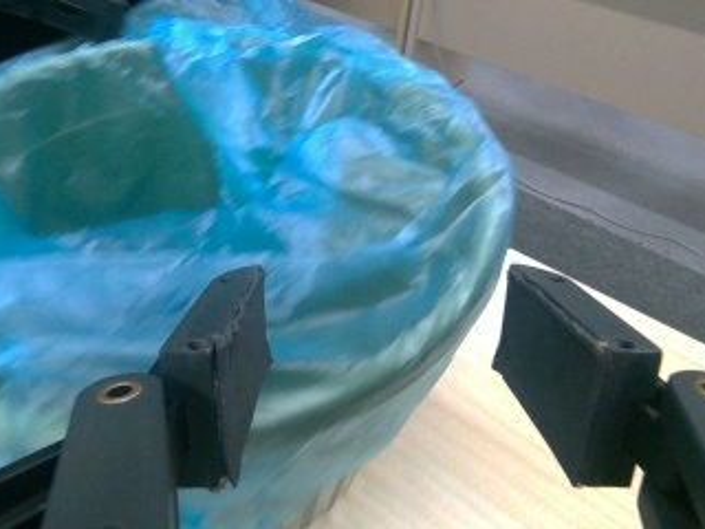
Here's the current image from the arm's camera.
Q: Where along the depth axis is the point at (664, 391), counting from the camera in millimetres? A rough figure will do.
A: 67
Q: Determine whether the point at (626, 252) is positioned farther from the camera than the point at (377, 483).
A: Yes
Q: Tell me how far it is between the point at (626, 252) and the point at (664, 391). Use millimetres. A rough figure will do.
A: 1570
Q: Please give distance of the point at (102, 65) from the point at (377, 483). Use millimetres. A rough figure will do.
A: 271
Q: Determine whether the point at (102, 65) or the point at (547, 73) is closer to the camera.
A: point at (102, 65)
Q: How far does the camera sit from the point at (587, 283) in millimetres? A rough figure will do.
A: 1328
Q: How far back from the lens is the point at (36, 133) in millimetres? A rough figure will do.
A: 211
